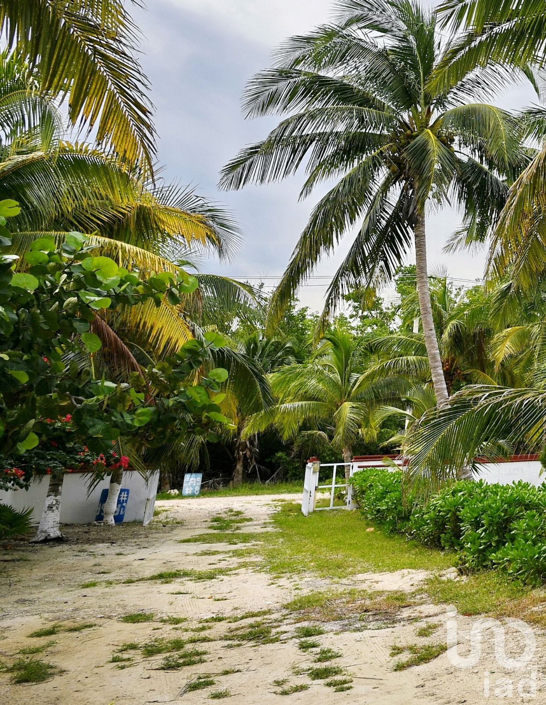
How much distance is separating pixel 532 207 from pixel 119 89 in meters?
3.99

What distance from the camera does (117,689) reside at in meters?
4.02

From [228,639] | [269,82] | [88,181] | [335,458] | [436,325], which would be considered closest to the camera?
[228,639]

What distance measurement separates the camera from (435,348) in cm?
1003

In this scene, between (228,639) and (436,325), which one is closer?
(228,639)

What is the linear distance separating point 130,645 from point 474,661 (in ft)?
8.86

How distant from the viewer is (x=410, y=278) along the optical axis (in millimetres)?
23844

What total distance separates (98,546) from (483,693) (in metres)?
8.16

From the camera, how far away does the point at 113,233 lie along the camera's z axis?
9.79 m

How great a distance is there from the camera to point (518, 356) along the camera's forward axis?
14.7m

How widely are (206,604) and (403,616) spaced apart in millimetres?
2192

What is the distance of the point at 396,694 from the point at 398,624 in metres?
1.48

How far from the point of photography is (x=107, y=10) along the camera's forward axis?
3.78 metres

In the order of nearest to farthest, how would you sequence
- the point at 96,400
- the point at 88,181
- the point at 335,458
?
the point at 96,400
the point at 88,181
the point at 335,458

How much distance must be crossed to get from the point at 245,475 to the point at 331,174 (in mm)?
19878

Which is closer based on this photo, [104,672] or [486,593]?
[104,672]

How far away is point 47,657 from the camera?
4.71 meters

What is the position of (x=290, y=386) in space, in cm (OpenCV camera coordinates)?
(49, 95, 1714)

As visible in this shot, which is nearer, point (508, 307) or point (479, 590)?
point (479, 590)

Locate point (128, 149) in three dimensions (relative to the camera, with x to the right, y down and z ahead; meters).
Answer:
(-1.02, -1.43, 4.29)

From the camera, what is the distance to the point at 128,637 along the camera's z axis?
17.1 feet

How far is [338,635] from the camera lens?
487cm

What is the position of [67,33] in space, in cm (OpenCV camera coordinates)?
(-130, -201, 384)
